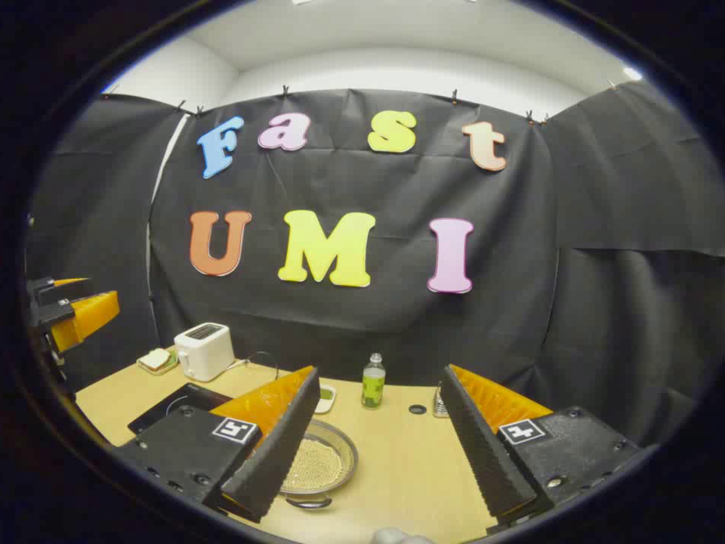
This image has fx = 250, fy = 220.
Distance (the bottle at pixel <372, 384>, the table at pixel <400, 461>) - 0.258 m
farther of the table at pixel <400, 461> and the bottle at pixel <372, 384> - The bottle
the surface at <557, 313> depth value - 0.732 m
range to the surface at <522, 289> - 0.811 m
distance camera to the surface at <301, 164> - 0.913 m
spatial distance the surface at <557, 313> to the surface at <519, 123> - 1.031 m
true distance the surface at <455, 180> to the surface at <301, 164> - 0.640 m
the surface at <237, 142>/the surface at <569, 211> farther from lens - The surface at <237, 142>
